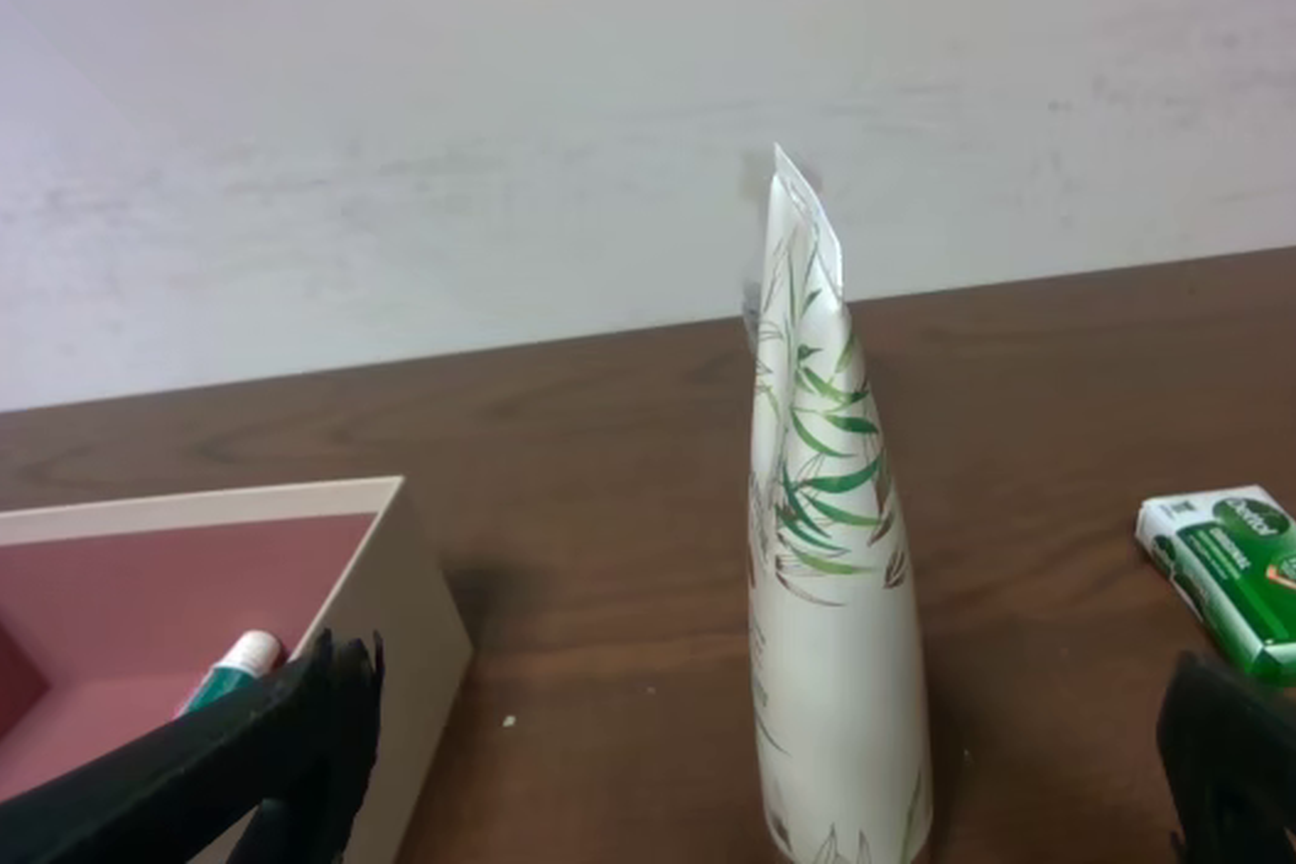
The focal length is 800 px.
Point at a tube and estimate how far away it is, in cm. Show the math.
Position in the image: (833, 592)
Opposite edges: (750, 511), (899, 500)
Size in pixels = √((899 − 750)² + (511 − 500)²) = 149 px
Physical size ≈ 3.3 cm
Depth = focal length × physical size ÷ size in pixels = 800 × 3.3 ÷ 149 = 17.7 cm
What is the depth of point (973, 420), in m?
0.46
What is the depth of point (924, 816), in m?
0.22
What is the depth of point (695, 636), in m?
0.33
